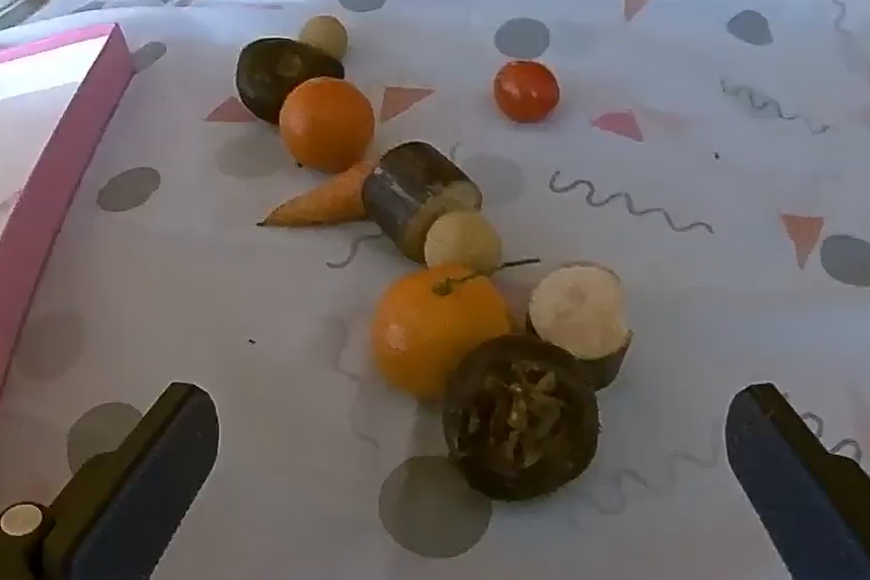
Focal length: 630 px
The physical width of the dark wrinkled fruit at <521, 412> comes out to 3.9 cm.
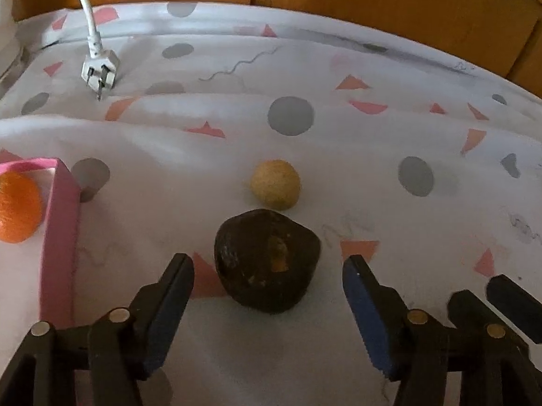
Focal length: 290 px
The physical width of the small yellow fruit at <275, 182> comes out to 2.9 cm.
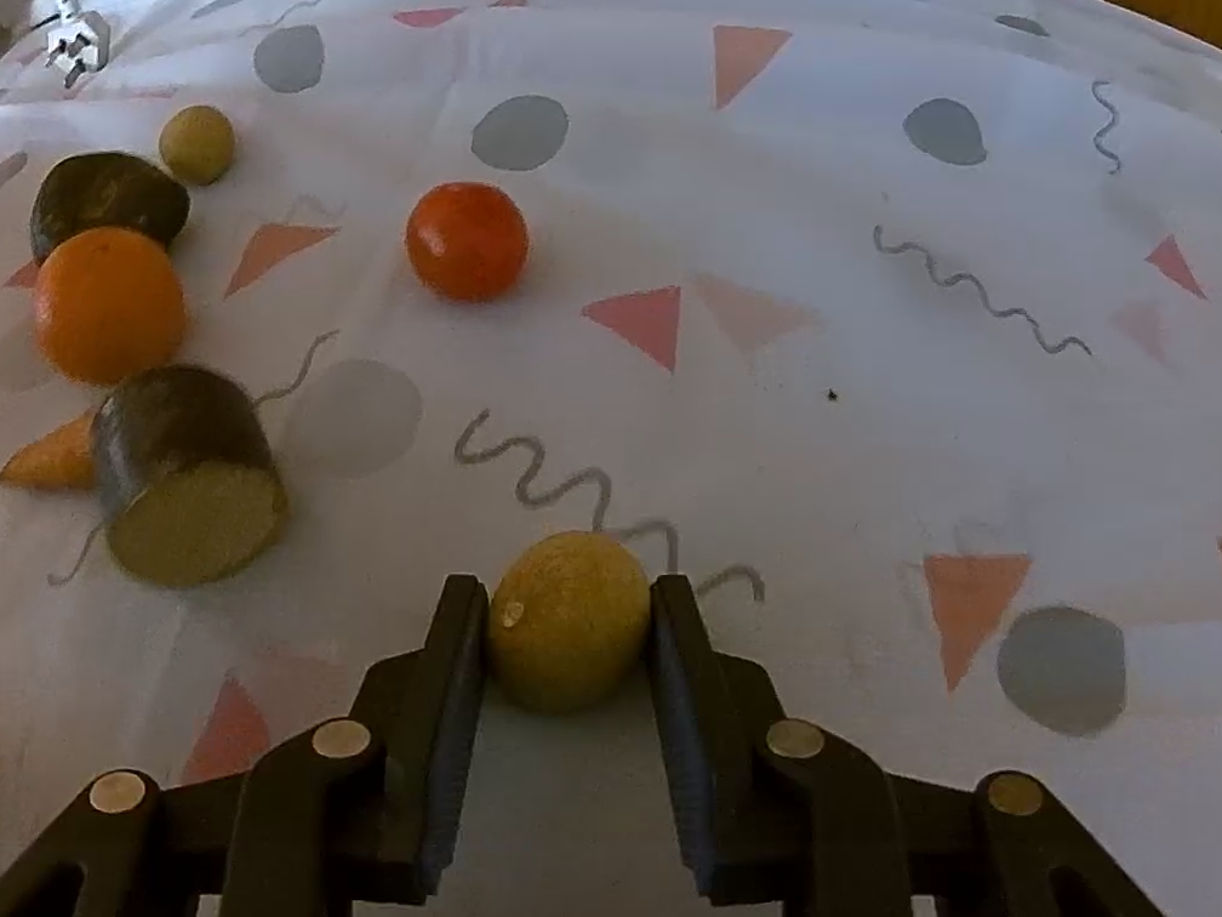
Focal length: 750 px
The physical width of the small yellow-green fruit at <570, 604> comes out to 2.4 cm.
